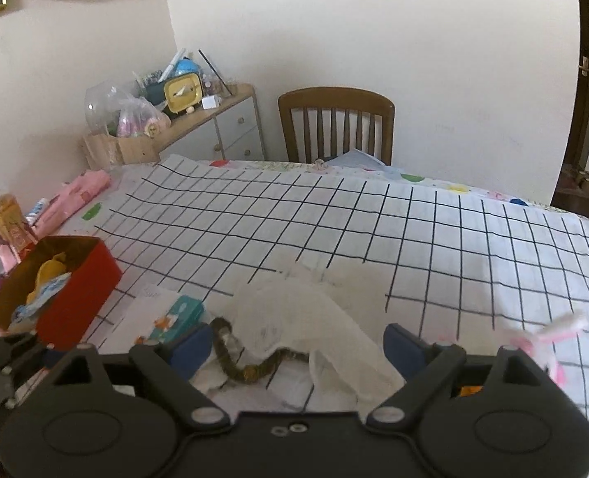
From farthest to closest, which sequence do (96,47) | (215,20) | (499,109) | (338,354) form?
(215,20) → (499,109) → (96,47) → (338,354)

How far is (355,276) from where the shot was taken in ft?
1.076

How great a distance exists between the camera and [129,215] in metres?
0.504

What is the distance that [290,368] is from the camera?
25.1 cm

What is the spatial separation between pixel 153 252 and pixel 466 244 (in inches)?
16.74

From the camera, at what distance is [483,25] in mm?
690

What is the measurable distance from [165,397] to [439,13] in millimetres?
1159

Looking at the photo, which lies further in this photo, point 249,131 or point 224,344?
point 249,131

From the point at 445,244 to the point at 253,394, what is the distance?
27.9 cm

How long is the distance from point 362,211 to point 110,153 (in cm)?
70.9

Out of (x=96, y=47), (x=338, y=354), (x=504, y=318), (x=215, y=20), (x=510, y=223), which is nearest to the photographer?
(x=338, y=354)

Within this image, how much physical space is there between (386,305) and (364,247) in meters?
0.091

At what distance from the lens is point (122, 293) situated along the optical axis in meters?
0.353

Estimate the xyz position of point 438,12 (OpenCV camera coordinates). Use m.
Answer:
(0.470, -0.768, 0.727)

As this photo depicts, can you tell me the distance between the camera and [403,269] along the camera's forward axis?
32.7cm

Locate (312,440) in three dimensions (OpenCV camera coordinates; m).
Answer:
(0.003, 0.037, 0.048)

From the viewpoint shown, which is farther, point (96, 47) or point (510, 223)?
point (96, 47)

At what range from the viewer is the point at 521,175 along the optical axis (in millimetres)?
953

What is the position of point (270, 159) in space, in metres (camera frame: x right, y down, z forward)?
(-0.110, -0.355, 1.339)

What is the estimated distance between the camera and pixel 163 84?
2.952 feet

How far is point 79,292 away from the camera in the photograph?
302 millimetres

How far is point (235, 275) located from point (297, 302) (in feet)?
0.478

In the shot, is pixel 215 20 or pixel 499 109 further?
pixel 215 20
